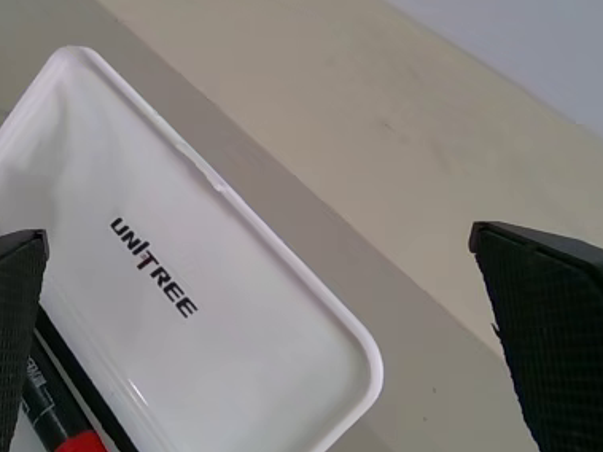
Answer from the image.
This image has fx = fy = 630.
depth order the surface at (543, 147) vs the surface at (140, 387) - farther ... surface at (543, 147)
range to the surface at (10, 282) (millimeters) ... 81
the surface at (369, 373) camera range (millimeters) ... 210
depth of the surface at (136, 309) (millimeters) ... 246
the surface at (209, 411) distance to camera (millimeters) ... 229
distance the surface at (140, 387) to the surface at (369, 373) (millimeters) ... 91
Euclidean the surface at (136, 309)–the surface at (543, 147) (millimeters) ... 489
depth to the surface at (86, 129) (millimeters) ... 262
